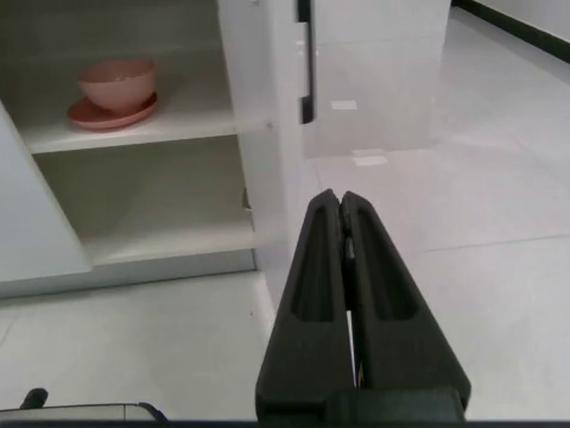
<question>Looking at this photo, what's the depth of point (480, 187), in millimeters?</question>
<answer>1178 mm.</answer>
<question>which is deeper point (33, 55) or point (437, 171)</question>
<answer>Point (437, 171).</answer>
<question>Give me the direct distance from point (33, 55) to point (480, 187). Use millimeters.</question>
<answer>1322 mm.</answer>
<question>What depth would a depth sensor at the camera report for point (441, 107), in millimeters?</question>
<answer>1552 mm.</answer>
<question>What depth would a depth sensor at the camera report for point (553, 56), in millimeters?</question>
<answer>1871 mm.</answer>
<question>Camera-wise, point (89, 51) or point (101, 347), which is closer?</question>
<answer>Point (101, 347).</answer>
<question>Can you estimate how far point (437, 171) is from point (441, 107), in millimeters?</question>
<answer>448 mm.</answer>
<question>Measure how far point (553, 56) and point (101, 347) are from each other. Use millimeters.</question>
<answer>2316 mm.</answer>
